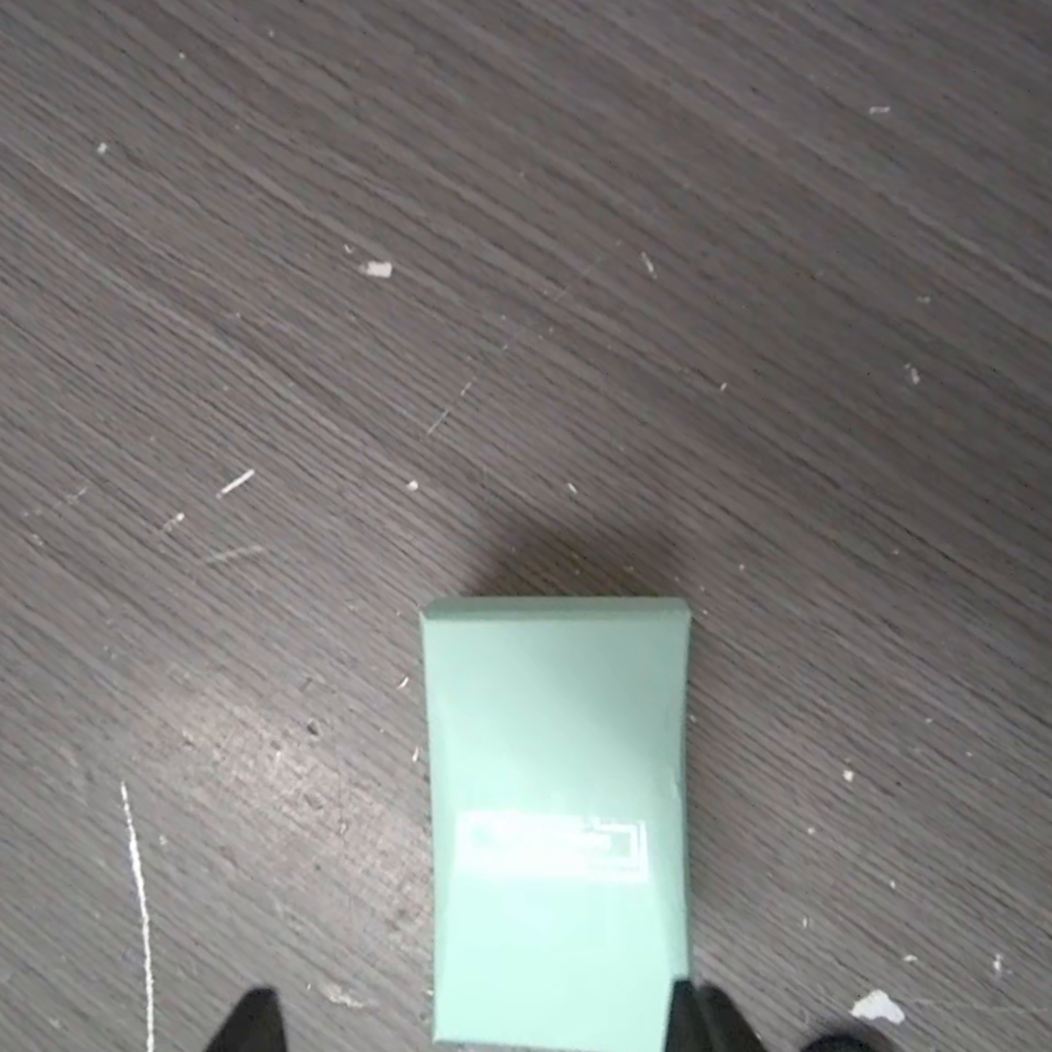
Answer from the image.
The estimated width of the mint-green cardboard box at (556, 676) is 48 millimetres.
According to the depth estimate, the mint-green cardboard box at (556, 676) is 168 millimetres from the camera.
